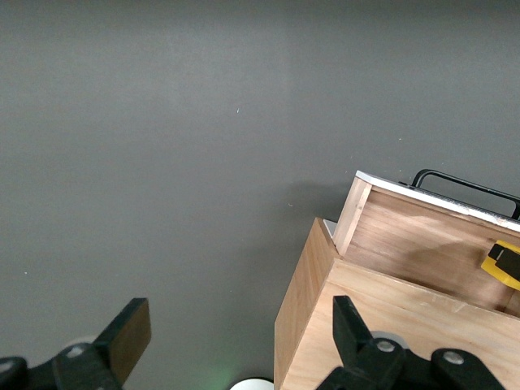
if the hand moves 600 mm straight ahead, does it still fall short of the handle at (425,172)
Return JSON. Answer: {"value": false}
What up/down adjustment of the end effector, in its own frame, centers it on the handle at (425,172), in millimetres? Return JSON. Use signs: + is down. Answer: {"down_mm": -74}
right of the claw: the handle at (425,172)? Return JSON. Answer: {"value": true}
